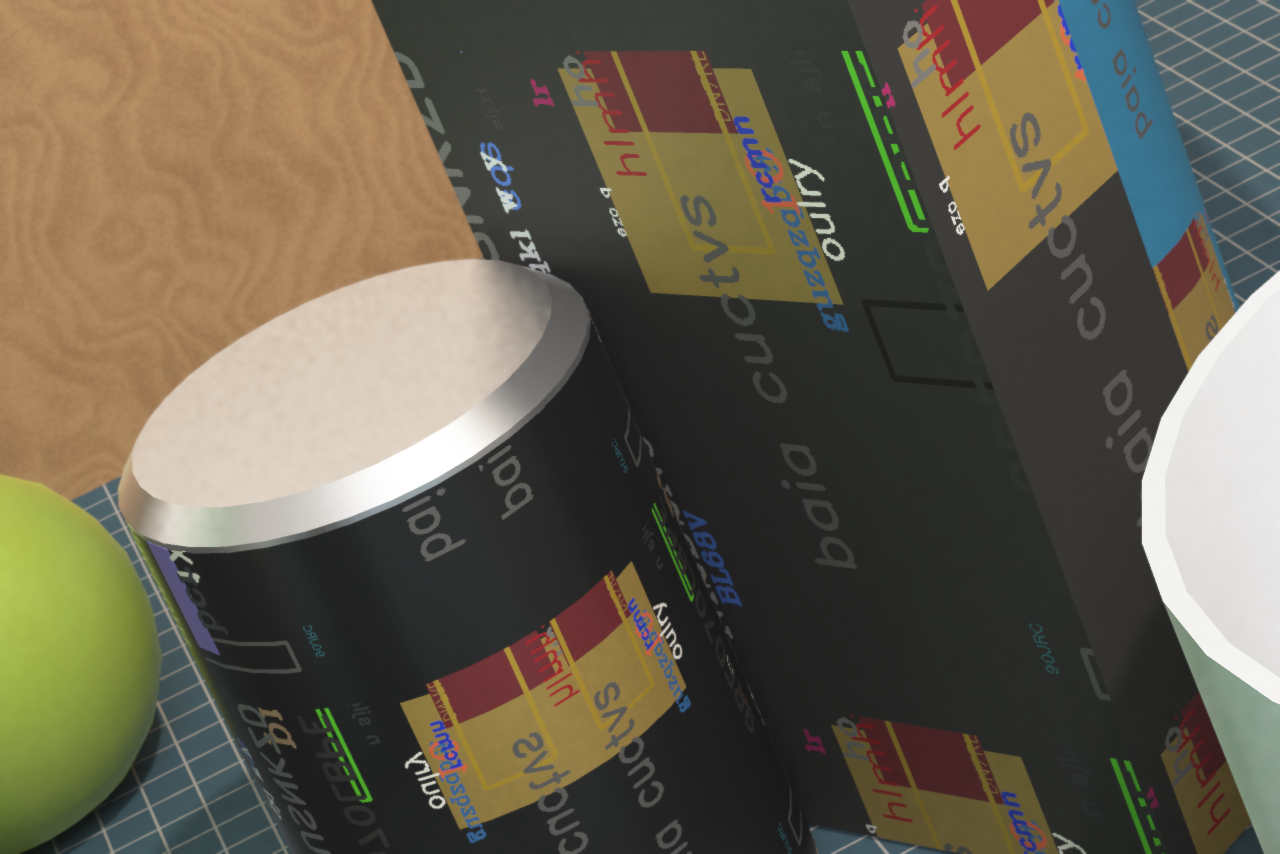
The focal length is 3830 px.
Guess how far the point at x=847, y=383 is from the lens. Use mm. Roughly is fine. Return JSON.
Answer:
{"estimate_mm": 544}
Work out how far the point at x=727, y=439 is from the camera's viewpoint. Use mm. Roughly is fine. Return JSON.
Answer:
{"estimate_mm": 570}
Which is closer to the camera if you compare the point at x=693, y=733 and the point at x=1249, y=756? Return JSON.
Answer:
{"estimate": "point at x=1249, y=756"}
